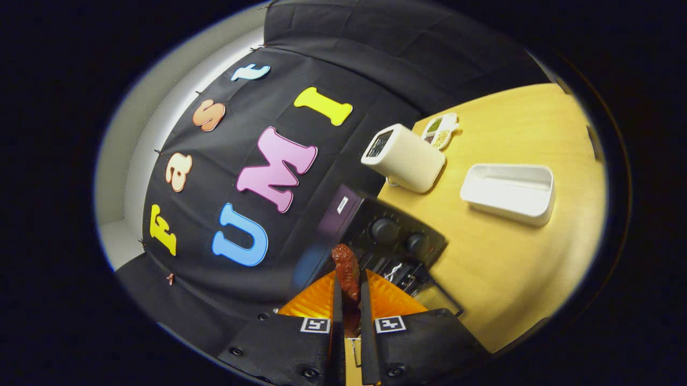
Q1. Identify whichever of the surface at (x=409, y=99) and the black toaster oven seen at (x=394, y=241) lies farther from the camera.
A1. Farther: the surface at (x=409, y=99)

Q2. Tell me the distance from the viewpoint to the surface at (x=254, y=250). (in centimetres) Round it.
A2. I'd estimate 74 centimetres.

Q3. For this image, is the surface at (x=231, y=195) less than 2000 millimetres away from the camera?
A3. yes

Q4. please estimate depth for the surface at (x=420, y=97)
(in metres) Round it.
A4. About 0.78 metres.

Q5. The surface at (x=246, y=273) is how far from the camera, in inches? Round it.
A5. Roughly 29 inches.

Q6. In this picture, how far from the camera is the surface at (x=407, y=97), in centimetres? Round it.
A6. Its depth is about 82 centimetres.

